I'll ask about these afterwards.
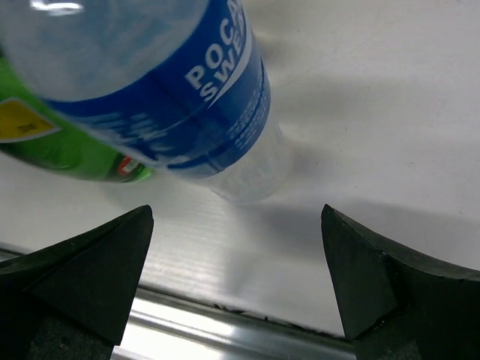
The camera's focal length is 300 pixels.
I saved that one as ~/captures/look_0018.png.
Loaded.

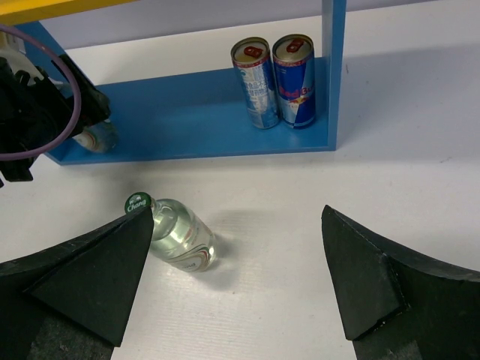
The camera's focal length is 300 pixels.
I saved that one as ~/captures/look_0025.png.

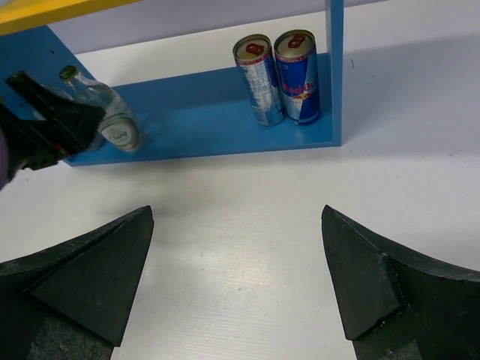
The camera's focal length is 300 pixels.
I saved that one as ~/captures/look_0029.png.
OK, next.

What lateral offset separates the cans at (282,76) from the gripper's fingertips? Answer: 2.0 in to the right
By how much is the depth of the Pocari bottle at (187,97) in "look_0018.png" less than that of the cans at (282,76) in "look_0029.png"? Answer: 12.4 in
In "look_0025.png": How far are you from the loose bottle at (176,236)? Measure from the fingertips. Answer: about 6.9 in
